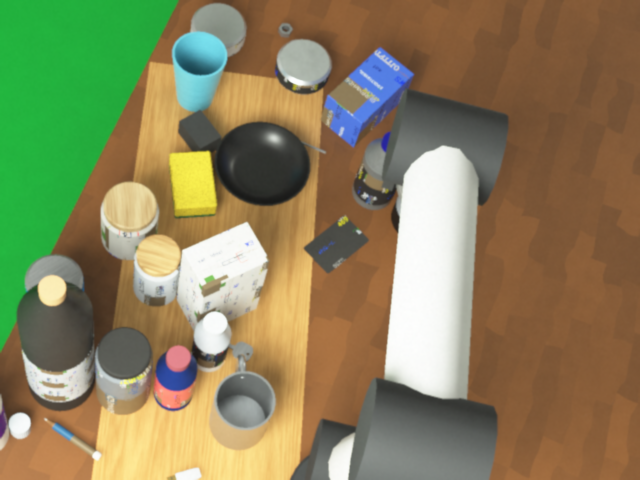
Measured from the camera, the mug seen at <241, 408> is 1.7 m away.
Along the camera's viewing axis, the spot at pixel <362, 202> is 1.8 m out.
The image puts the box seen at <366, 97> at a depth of 1.8 m.
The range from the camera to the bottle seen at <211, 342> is 1.6 m.
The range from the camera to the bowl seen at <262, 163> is 1.8 m.
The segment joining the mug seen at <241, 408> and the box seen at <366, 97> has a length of 0.5 m.
